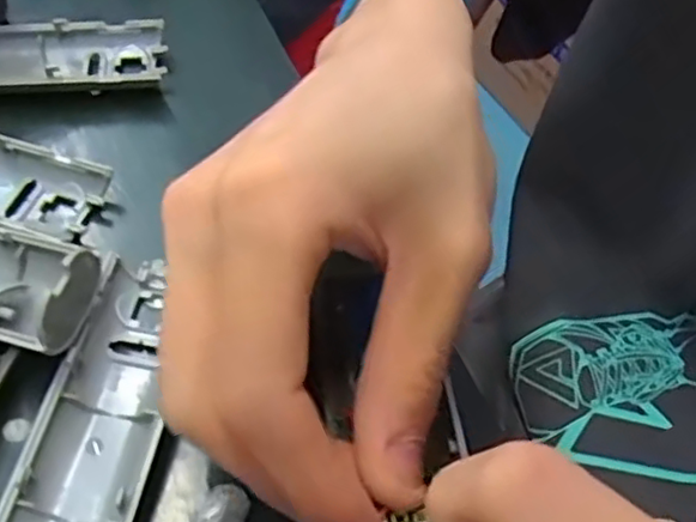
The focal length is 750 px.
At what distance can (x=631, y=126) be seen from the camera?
296 mm

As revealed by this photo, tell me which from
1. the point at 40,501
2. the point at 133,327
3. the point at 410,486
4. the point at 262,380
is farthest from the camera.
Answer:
the point at 133,327

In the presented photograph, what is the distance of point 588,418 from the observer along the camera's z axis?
337mm

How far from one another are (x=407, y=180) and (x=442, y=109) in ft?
0.070

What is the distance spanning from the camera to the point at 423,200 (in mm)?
170

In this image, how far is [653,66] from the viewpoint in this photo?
0.917ft

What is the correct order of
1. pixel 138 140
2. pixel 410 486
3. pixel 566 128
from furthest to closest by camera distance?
pixel 566 128
pixel 138 140
pixel 410 486

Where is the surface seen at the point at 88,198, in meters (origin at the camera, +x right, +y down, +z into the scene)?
(-0.089, -0.022, 0.251)

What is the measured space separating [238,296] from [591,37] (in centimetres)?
21.7

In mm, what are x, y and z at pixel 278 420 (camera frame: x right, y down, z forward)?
(-14, 31, 142)

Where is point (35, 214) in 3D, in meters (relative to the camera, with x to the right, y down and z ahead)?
(-0.108, -0.016, 0.249)

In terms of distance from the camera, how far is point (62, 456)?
0.200 m

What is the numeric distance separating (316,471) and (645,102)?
208mm

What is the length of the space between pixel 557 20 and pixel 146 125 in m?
0.198

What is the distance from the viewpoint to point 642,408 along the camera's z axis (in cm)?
32.8

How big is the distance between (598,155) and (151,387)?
0.674 feet

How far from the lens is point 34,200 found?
0.252 metres

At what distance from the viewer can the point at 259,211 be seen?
144 mm

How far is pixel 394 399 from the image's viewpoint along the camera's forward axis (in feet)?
0.545

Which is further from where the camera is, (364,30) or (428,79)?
(364,30)

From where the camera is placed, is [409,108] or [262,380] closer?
[262,380]

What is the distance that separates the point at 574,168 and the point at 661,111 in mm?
55

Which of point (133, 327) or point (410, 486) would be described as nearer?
point (410, 486)
